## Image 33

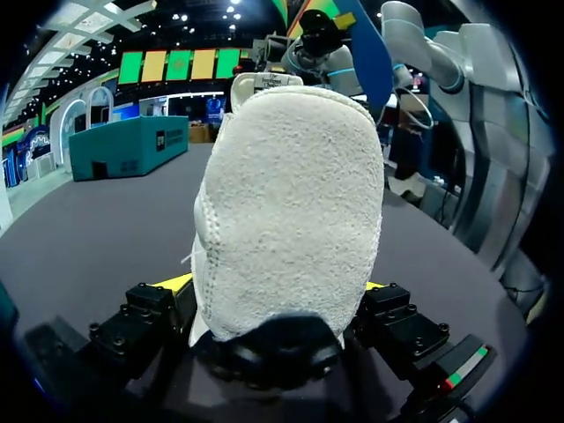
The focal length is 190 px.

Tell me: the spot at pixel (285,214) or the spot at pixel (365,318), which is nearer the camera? spot at pixel (285,214)
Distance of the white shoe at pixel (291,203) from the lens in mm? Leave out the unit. 46
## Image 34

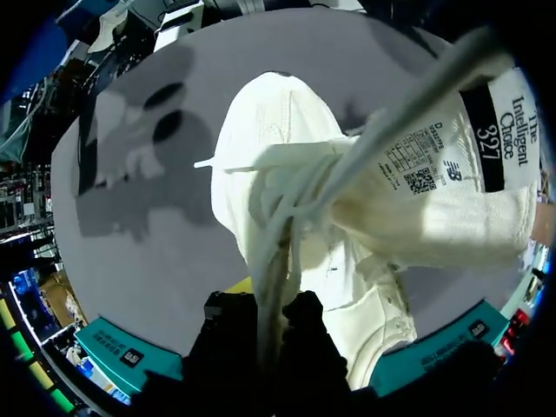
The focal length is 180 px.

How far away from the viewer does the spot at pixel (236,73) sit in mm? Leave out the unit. 189
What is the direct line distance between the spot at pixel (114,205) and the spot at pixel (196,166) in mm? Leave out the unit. 197
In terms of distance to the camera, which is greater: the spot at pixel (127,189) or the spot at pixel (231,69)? spot at pixel (127,189)
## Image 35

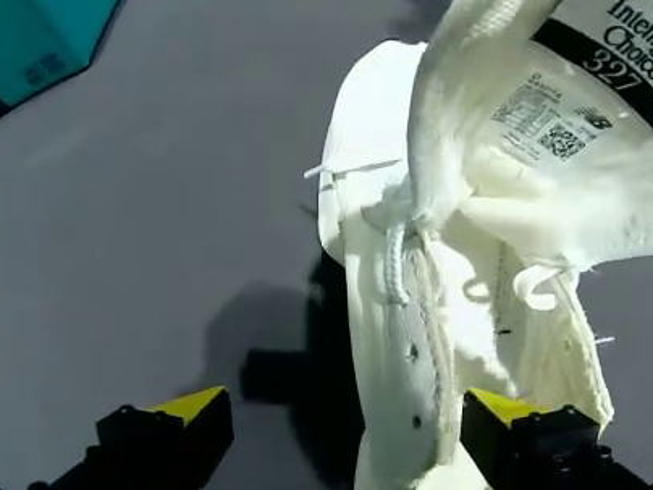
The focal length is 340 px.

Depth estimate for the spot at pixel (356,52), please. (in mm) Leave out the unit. 214
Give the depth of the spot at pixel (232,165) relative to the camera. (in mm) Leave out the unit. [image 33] 47
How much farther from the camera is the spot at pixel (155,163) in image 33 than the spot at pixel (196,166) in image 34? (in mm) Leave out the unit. 191
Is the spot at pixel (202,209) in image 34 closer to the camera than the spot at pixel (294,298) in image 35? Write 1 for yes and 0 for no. 0
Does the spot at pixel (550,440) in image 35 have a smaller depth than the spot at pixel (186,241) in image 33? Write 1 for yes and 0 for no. 1
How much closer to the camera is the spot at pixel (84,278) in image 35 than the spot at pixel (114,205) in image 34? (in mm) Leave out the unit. 49
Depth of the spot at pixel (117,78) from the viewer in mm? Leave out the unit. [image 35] 219
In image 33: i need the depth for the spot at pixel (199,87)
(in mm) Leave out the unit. 3862
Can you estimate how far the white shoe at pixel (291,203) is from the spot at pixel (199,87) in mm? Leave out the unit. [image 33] 5425
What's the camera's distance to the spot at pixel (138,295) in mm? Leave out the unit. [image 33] 55
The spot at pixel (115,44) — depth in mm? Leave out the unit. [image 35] 228
